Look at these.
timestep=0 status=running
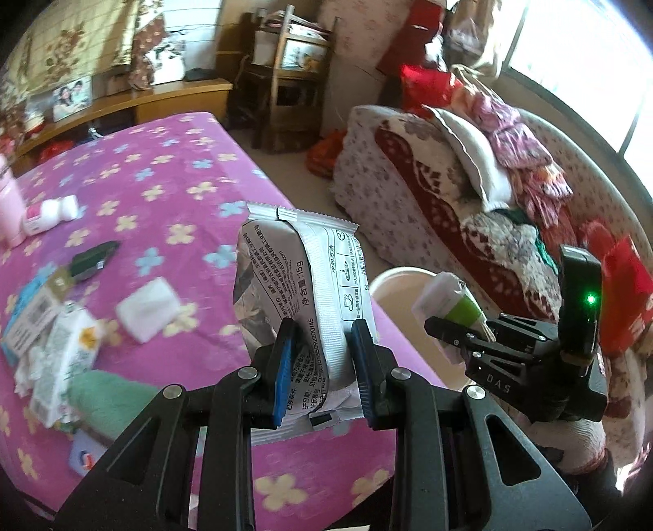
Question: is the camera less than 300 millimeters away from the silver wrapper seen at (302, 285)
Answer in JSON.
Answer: {"result": true}

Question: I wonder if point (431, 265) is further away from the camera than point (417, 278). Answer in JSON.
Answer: {"result": true}

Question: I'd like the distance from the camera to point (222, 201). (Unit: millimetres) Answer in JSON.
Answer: {"result_mm": 348}

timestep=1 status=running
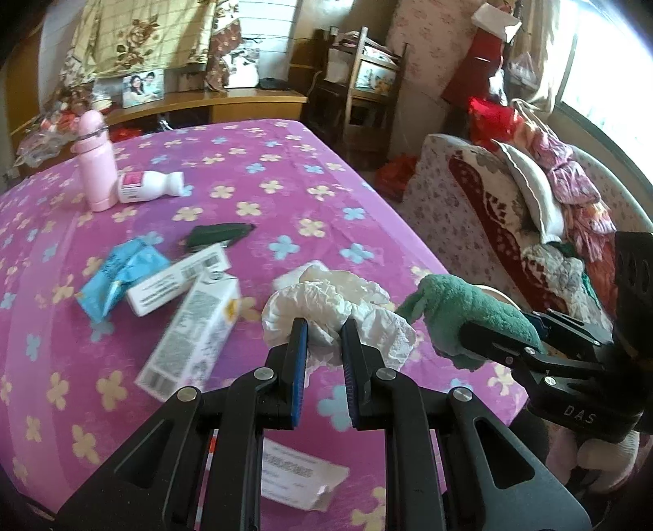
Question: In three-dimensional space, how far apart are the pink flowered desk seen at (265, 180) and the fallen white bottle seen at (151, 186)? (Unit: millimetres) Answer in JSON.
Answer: {"result_mm": 199}

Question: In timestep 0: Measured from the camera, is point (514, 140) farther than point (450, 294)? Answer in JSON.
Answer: {"result": true}

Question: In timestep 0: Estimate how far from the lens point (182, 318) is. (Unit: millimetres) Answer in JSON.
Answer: {"result_mm": 223}

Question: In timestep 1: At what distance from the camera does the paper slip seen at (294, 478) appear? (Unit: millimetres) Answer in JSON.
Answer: {"result_mm": 134}

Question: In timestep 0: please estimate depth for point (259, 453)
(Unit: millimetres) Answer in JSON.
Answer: {"result_mm": 164}

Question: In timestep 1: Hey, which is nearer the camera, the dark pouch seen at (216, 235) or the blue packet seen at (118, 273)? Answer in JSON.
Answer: {"result": "blue packet"}

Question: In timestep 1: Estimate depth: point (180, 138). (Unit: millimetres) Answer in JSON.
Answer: {"result_mm": 503}

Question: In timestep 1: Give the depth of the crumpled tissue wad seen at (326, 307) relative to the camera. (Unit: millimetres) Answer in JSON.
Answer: {"result_mm": 116}

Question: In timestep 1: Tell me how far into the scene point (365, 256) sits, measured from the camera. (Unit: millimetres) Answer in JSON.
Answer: {"result_mm": 334}

